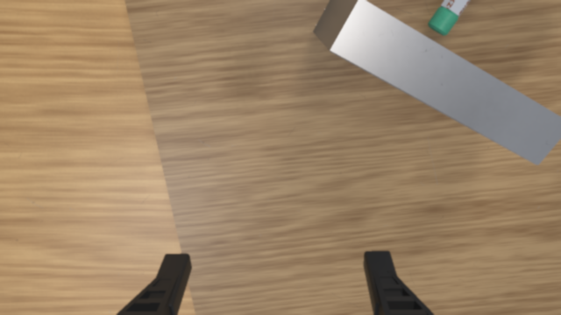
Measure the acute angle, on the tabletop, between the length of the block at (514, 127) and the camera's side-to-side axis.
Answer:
Around 28 deg
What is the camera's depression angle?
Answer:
Around 66 deg
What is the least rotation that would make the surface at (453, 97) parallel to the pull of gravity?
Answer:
Around 90 deg
